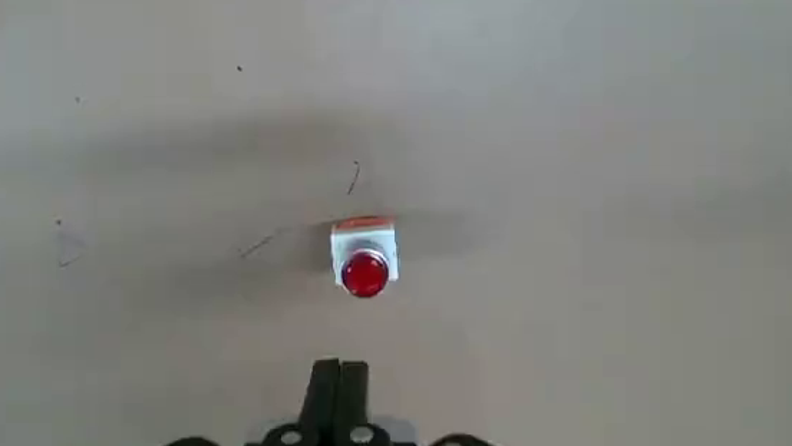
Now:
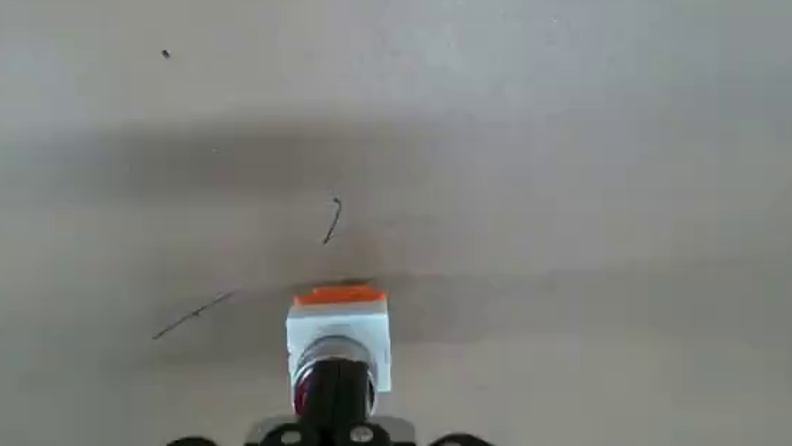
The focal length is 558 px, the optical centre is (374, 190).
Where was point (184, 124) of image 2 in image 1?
[253, 114]
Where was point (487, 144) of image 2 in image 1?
[456, 121]
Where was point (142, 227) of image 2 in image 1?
[226, 185]
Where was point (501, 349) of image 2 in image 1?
[471, 261]
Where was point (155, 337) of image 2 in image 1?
[236, 260]
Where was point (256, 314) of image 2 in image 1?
[304, 242]
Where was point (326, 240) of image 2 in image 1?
[350, 190]
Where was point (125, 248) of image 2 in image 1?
[214, 200]
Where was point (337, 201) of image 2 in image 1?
[357, 163]
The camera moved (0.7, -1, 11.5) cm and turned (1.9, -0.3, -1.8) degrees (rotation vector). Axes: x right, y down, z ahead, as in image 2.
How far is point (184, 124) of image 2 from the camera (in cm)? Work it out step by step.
Same point in image 1: (253, 114)
Lens distortion: small
Without the rotation = (253, 114) rotated by (-1.9, 0.3, 1.8) degrees = (259, 129)
Shift in x = 259 - 184 = 75 px
Pixels from centre = 259 - 374 = -115 px
Depth = (focal length * move right - pixels from centre * move ahead) / shift = (558 * 0.7 - (-115) * 11.5) / 75 = (390.6 - (-1322.5)) / 75 = 1713.1 / 75 = 22.8 cm
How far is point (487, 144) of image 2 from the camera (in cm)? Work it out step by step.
Same point in image 1: (456, 121)
Lens distortion: small
Without the rotation = (456, 121) rotated by (-1.9, 0.3, 1.8) degrees = (461, 142)
Shift in x = 461 - 487 = -26 px
Pixels from centre = 461 - 374 = 87 px
Depth = (focal length * move right - pixels from centre * move ahead) / shift = (558 * 0.7 - 87 * 11.5) / (-26) = (390.6 - 1000.5) / (-26) = -609.9 / (-26) = 23.5 cm
